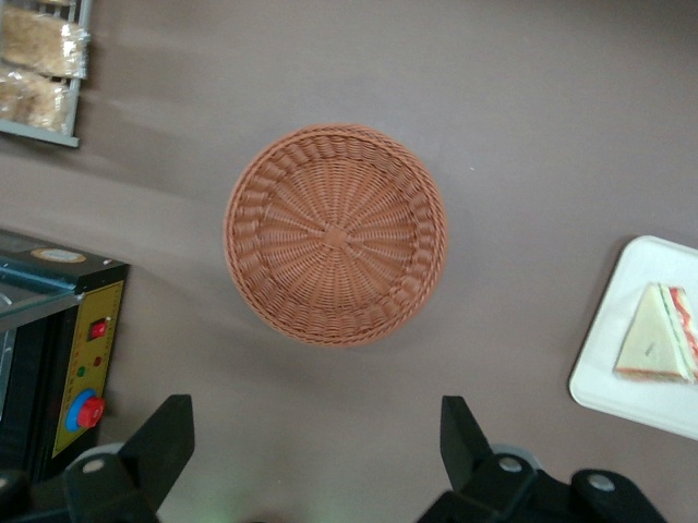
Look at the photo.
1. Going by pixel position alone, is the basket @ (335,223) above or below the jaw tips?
above
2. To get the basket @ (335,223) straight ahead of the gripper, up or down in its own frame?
up
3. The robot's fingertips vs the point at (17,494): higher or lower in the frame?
higher
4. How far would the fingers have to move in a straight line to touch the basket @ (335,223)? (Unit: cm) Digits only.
44.5
